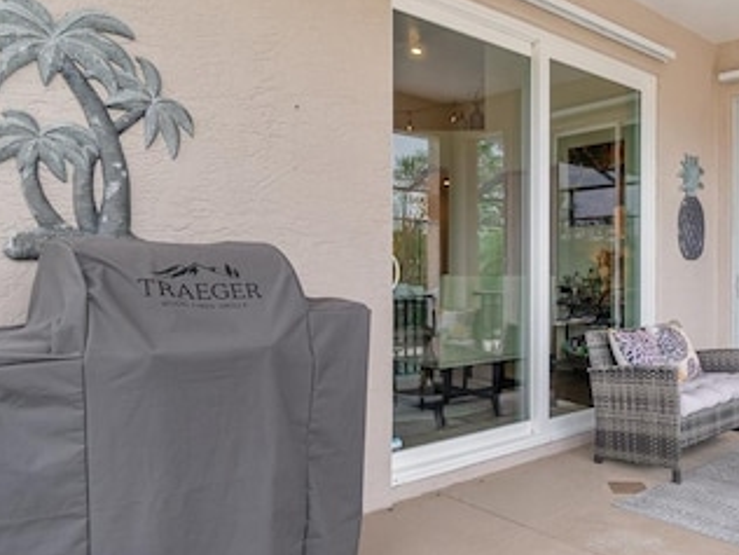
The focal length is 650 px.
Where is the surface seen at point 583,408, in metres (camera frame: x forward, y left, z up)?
(4.34, -1.51, -0.91)

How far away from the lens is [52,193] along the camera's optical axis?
248 cm

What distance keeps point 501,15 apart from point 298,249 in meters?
1.97

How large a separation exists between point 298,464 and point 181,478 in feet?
1.18

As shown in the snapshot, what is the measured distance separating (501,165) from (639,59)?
5.21 ft

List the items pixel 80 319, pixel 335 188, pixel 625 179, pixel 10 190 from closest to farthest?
pixel 80 319 < pixel 10 190 < pixel 335 188 < pixel 625 179

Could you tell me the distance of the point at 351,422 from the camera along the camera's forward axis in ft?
7.28

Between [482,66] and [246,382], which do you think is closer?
[246,382]

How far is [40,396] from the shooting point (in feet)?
5.82

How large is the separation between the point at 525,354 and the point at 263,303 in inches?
96.2

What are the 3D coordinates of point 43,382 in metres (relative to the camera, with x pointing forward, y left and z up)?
(1.77, 0.79, -0.26)

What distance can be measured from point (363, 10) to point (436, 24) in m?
0.59

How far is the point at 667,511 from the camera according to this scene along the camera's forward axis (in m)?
2.97

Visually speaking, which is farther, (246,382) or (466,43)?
(466,43)

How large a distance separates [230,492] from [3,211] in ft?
4.09

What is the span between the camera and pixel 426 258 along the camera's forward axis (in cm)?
372

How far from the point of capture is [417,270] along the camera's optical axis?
12.0 feet

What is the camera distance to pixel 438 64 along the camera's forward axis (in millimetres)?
3746

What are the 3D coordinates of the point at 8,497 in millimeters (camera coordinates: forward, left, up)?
(1742, 846, -527)

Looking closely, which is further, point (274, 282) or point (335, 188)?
point (335, 188)

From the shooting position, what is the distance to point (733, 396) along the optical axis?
3.74 metres

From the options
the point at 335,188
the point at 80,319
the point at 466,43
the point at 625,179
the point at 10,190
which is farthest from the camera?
the point at 625,179

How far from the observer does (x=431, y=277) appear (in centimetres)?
376
